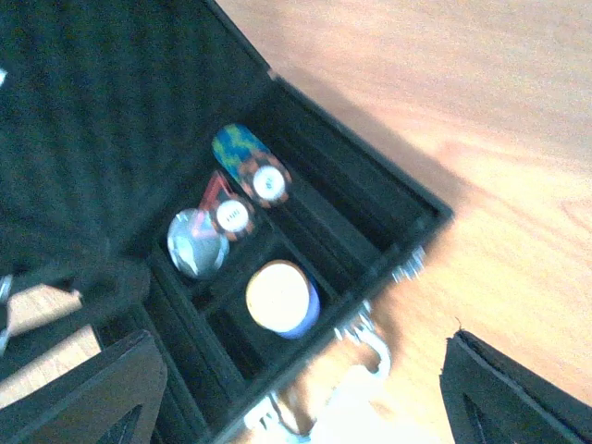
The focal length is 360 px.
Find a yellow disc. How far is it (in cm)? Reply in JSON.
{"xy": [278, 296], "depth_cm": 28.0}
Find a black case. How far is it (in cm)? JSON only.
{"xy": [120, 92], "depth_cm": 30.2}
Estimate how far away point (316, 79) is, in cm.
35.4
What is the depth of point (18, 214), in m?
0.31
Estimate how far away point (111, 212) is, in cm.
34.7
